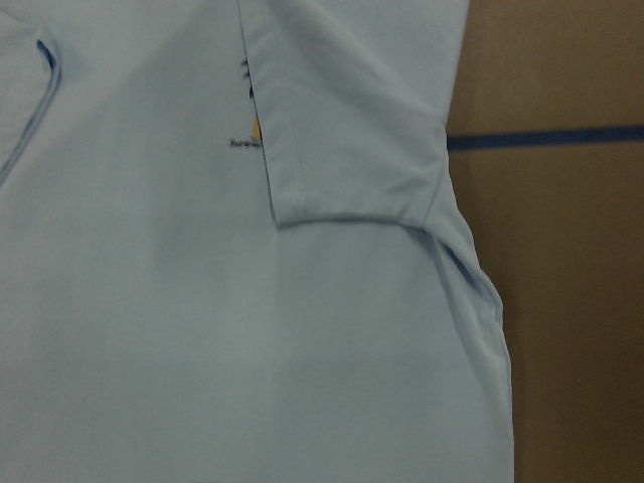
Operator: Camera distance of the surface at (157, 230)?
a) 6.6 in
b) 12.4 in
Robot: b)
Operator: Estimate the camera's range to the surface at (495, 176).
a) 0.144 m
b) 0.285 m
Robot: b)
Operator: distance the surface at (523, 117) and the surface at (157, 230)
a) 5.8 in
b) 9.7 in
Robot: b)
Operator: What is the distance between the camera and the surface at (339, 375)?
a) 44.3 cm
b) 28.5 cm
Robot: b)
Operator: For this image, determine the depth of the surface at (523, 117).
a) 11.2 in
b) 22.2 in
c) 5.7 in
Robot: a)
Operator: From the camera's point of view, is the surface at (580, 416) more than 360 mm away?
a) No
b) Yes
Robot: a)
